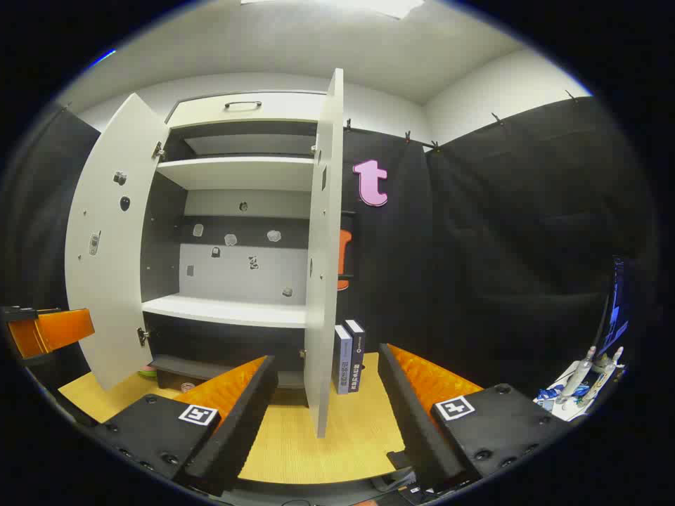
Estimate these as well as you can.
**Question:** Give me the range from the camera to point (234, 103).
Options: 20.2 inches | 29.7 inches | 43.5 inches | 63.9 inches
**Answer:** 20.2 inches

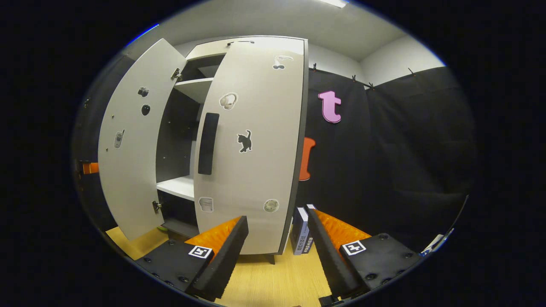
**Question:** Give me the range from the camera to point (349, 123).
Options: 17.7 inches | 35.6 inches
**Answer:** 35.6 inches

